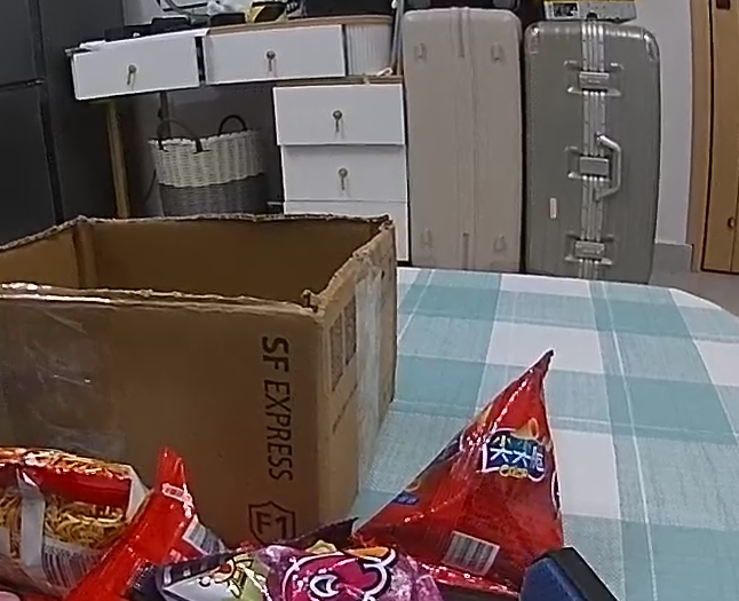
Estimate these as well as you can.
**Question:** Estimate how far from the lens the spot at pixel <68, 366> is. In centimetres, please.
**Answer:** 28.0 cm

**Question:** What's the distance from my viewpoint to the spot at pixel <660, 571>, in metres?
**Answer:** 0.284 m

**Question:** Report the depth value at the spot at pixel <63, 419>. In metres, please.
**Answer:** 0.290 m

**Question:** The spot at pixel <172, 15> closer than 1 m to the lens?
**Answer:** no

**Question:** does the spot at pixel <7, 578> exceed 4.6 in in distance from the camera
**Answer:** yes

